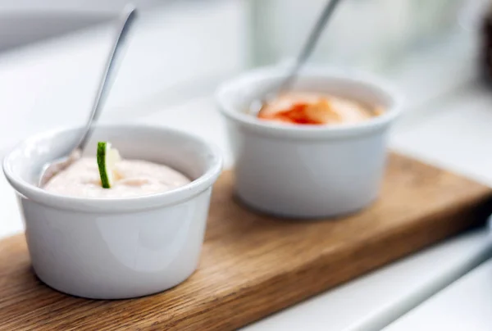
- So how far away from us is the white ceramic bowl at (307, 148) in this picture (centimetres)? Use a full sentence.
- The estimated depth of the white ceramic bowl at (307, 148) from the camera is 52.9 centimetres.
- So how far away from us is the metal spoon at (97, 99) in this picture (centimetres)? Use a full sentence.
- The estimated depth of the metal spoon at (97, 99) from the camera is 49.9 centimetres.
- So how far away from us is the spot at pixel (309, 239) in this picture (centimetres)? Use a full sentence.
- The estimated depth of the spot at pixel (309, 239) from the camera is 52.4 centimetres.
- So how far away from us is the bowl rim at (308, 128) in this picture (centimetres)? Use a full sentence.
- The estimated depth of the bowl rim at (308, 128) from the camera is 52.4 centimetres.
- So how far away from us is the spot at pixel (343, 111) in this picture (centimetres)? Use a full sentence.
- The estimated depth of the spot at pixel (343, 111) from the camera is 55.5 centimetres.
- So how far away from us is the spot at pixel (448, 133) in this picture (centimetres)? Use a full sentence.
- The estimated depth of the spot at pixel (448, 133) from the camera is 72.5 centimetres.
